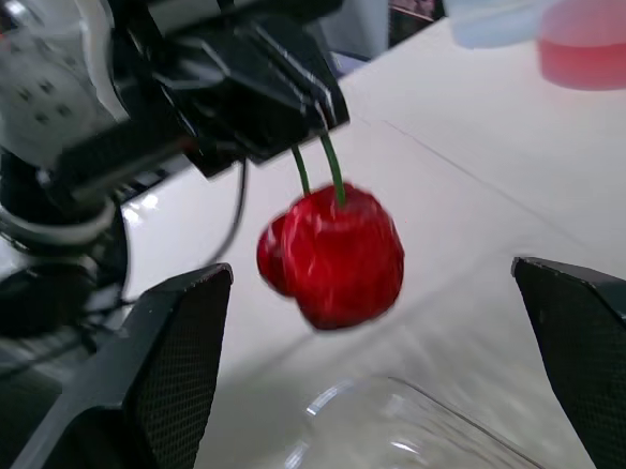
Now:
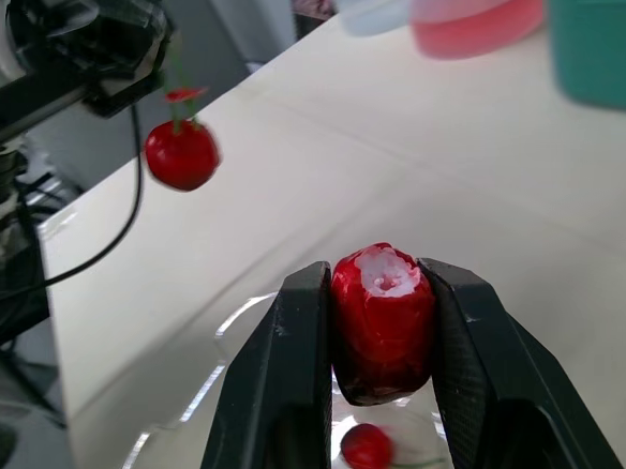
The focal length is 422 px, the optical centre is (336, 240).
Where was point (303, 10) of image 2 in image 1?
[402, 4]
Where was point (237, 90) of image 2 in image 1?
hidden
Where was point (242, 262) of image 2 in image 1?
hidden
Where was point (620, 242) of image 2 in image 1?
out of view
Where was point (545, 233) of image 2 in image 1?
out of view
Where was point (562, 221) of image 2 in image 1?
out of view
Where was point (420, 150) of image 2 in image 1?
[542, 198]
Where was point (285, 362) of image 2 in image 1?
on the gripper
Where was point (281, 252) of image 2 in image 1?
hidden
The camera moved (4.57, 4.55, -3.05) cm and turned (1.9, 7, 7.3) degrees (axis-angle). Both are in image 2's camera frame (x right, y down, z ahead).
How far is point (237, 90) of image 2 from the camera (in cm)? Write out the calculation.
Same point in image 1: hidden, so can't triangulate
Depth by eye ≈ 73.3 cm
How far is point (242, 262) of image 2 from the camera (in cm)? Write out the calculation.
Same point in image 1: hidden, so can't triangulate
Depth by eye ≈ 41.0 cm
